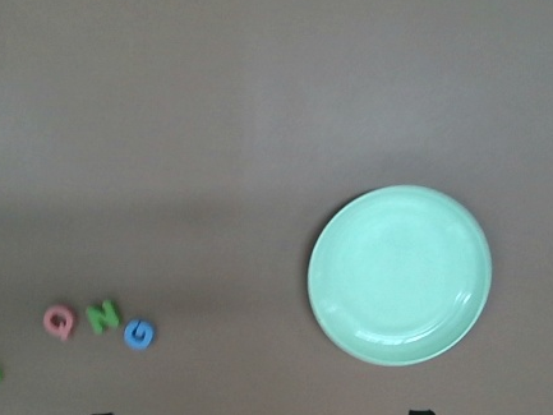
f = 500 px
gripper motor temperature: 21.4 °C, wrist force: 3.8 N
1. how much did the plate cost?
can't tell from a photo
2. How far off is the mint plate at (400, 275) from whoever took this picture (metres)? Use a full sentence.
The camera depth at the mint plate at (400, 275) is 0.548 m.
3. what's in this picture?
a mint green plate sits on a plain brownish-grey surface, with a few small coloured letters off to the left.
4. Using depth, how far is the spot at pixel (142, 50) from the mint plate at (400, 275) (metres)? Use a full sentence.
The Euclidean distance from the spot at pixel (142, 50) to the mint plate at (400, 275) measures 0.368 m.
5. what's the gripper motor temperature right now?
the gripper motor is at 21.4 °c.
